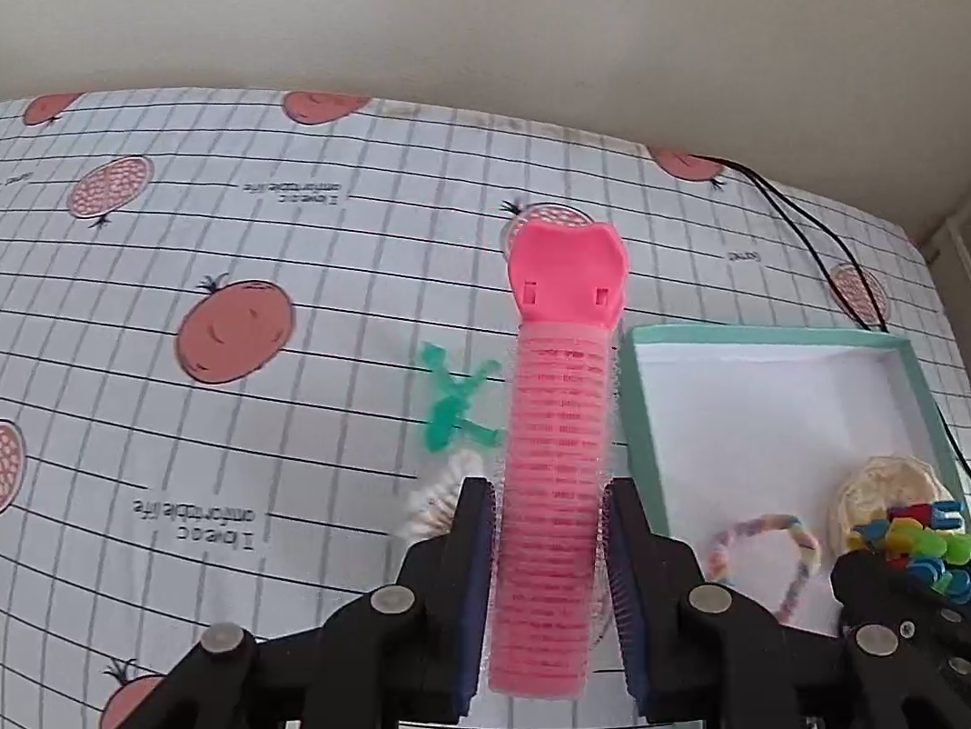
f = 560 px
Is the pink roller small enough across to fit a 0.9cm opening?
No.

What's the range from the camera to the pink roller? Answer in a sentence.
From the viewpoint of this photo, the pink roller is 12.7cm away.

